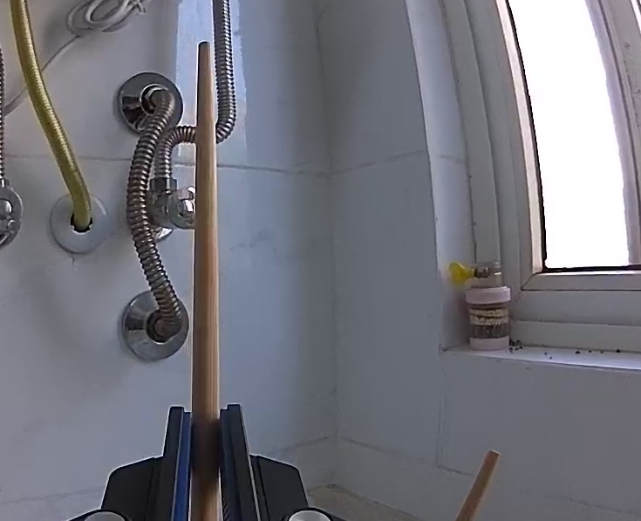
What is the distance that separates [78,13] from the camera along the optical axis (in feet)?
1.350

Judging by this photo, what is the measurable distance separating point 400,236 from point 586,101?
242 millimetres

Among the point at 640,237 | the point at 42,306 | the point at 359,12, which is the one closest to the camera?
the point at 42,306

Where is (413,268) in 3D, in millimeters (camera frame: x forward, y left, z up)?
(522, -92, -7)

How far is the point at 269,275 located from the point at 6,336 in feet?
0.885

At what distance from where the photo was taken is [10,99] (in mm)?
377

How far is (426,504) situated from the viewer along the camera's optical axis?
497 millimetres

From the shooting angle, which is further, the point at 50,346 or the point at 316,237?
the point at 316,237

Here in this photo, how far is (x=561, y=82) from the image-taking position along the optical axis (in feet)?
1.624

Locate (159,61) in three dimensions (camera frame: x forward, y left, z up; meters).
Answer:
(0.481, 0.149, 0.196)

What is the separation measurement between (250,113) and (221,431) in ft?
1.583

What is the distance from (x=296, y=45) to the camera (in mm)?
596

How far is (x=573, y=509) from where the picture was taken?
37.7 cm

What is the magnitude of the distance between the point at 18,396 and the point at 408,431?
14.66 inches

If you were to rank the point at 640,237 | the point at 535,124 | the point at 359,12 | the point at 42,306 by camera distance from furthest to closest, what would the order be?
the point at 359,12 > the point at 535,124 > the point at 640,237 > the point at 42,306

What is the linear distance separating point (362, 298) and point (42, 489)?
1.223 feet

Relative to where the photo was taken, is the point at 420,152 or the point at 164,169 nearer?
the point at 164,169

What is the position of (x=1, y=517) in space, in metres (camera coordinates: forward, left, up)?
(0.363, 0.265, -0.223)

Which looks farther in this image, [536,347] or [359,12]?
[359,12]

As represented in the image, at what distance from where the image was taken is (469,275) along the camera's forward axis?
0.490 m

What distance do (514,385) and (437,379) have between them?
8.6cm

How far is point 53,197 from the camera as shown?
412 mm

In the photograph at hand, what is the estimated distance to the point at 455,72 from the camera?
54.0 cm
